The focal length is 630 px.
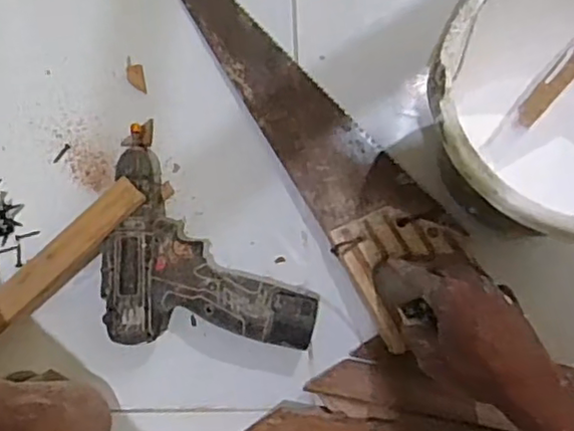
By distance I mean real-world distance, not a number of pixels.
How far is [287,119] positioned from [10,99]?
29.2cm

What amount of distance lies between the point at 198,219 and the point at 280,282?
10.2cm

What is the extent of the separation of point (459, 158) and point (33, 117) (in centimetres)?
42.2

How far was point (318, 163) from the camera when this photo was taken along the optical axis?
63.3 centimetres

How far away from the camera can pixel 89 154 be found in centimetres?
63.0

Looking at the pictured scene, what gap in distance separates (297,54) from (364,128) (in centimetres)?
11.0

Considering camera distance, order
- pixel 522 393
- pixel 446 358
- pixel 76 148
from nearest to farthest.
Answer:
pixel 522 393 → pixel 446 358 → pixel 76 148

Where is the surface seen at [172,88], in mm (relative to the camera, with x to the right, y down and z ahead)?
(-122, -133, 652)

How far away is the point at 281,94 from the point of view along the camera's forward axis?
2.141 ft

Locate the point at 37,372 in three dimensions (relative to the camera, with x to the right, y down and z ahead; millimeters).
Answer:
(-230, 144, 564)

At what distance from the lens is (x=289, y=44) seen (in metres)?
0.677

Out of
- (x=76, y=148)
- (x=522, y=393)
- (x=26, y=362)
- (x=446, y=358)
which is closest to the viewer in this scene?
(x=522, y=393)

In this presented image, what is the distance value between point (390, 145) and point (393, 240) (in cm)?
10.1

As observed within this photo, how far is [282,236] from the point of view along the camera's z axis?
621mm

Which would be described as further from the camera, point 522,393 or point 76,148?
point 76,148

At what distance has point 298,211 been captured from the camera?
625 mm

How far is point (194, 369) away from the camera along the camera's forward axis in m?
0.580

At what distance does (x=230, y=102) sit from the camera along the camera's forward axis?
647 mm

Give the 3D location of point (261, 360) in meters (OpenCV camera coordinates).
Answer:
(-0.026, 0.133, 0.589)

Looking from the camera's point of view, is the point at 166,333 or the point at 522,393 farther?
the point at 166,333

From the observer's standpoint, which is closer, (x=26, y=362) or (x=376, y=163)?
(x=26, y=362)

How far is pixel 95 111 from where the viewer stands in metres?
0.643

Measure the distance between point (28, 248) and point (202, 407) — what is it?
227 mm
